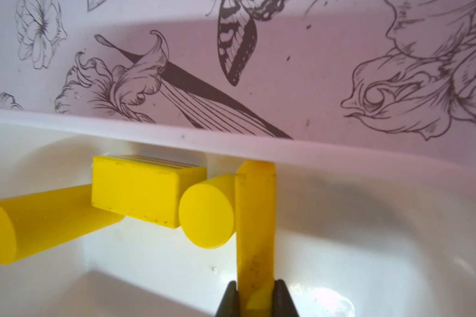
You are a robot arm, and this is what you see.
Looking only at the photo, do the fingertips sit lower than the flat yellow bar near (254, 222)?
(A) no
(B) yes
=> B
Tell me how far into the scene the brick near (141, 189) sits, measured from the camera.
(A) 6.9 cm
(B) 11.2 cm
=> B
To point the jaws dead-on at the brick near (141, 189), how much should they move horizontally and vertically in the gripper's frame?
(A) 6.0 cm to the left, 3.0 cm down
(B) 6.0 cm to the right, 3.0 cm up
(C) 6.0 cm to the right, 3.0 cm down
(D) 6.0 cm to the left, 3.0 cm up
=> D
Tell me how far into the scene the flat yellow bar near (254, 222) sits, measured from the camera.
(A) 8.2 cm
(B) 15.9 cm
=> A
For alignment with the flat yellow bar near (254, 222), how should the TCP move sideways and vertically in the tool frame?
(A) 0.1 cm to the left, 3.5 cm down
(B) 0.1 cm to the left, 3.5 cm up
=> B
